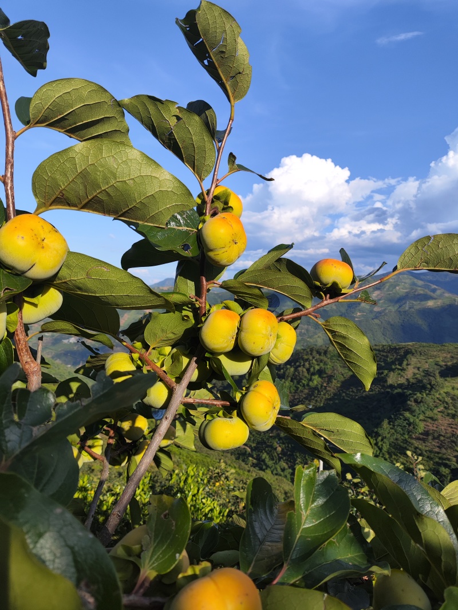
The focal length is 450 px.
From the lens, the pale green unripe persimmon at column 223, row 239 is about 19.1 inches away.
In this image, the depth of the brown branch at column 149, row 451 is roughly 17.7 inches.
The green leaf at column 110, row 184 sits 16.2 inches from the camera.
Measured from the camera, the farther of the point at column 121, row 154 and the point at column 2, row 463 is the point at column 121, row 154.
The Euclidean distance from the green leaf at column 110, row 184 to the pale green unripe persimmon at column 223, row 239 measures 5.3 inches.
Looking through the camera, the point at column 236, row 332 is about 20.7 inches away.
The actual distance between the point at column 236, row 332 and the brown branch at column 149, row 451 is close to 6.4 inches.
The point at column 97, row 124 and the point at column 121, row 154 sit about 4.4 inches from each other.
